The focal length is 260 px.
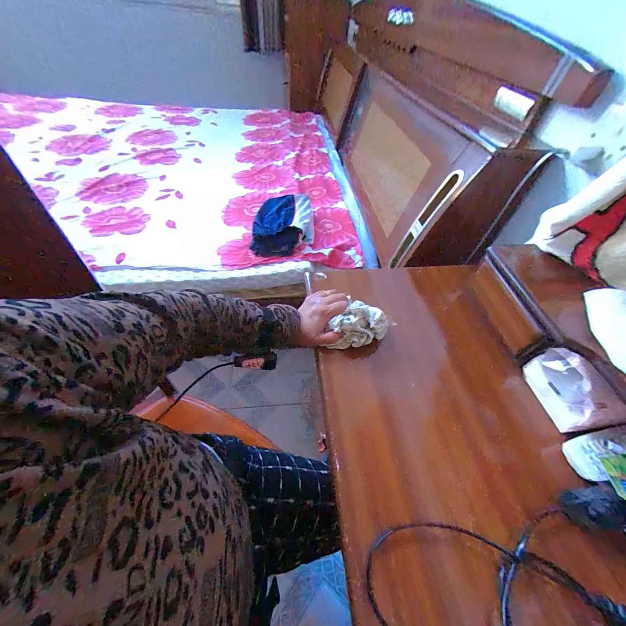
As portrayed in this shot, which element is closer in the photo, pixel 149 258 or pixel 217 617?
pixel 217 617

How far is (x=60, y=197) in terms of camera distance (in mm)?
1041

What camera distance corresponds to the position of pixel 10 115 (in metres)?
1.370

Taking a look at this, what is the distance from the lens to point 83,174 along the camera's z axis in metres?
1.168

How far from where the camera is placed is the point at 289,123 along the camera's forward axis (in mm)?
1635

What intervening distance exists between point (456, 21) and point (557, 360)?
3.089 ft

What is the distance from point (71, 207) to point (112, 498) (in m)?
1.242

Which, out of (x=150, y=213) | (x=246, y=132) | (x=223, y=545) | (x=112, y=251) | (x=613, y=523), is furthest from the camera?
(x=246, y=132)

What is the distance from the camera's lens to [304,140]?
5.030 feet

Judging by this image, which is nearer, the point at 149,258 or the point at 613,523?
the point at 613,523

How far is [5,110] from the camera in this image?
53.40 inches

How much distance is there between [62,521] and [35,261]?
0.450 m

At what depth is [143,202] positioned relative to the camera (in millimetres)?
1062

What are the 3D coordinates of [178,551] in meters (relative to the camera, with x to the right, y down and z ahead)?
(-0.100, 0.178, 0.197)

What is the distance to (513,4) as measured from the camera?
3.885 feet

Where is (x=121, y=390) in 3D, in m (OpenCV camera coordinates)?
(-0.160, 0.065, 0.220)

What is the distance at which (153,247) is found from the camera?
0.919m

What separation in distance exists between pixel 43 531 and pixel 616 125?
2.569 ft

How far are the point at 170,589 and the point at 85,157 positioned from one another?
1.682 m

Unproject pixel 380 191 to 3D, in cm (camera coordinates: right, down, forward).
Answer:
(34.3, -61.4, 133.4)

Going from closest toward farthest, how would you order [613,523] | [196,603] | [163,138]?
1. [196,603]
2. [613,523]
3. [163,138]

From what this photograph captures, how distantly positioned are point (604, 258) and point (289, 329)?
0.454 meters

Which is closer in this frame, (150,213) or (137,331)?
(137,331)
